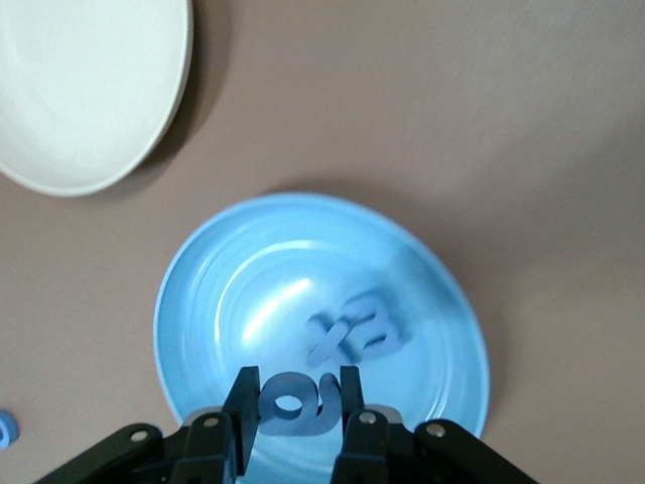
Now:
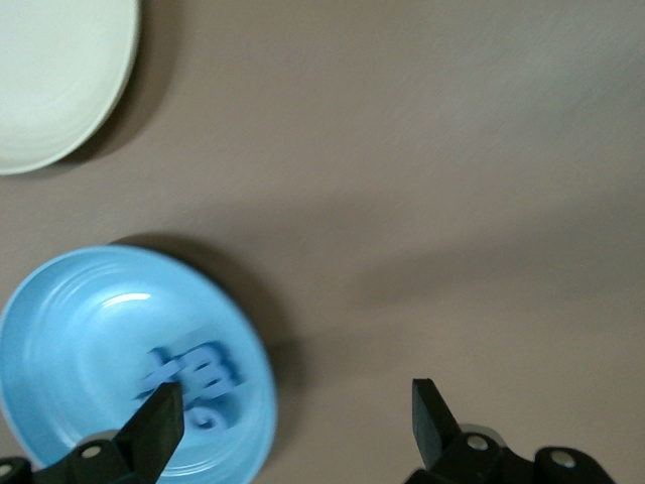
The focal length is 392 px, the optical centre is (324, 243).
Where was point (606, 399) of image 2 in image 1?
out of view
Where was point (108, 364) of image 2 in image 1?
[269, 351]
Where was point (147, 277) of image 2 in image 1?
[281, 241]
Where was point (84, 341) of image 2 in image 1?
[239, 333]
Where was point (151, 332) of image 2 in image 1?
[302, 301]
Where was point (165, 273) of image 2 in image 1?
[298, 228]
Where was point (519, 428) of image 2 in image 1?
out of view
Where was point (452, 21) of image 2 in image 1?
out of view
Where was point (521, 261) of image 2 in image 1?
out of view
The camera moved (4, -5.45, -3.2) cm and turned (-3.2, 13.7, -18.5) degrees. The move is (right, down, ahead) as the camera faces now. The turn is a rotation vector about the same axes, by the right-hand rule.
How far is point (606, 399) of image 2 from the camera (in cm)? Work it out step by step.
In image 1: out of view, so can't triangulate
Depth by eye ~ 24.3 cm
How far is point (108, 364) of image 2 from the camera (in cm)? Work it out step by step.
In image 1: (269, 351)
Lens distortion: small
Corrected for the turn = (269, 351) rotated by (3.2, -13.7, 18.5) degrees = (140, 295)
Parallax in y = 295 - 364 = -69 px
Pixels from centre = 295 - 243 = 52 px
Depth = (focal length * move down - pixels from centre * move ahead) / parallax = (392 * (-5.45) - 52 * (-3.2)) / (-69) = (-2136.4 - (-166.4)) / (-69) = -1970 / (-69) = 28.6 cm
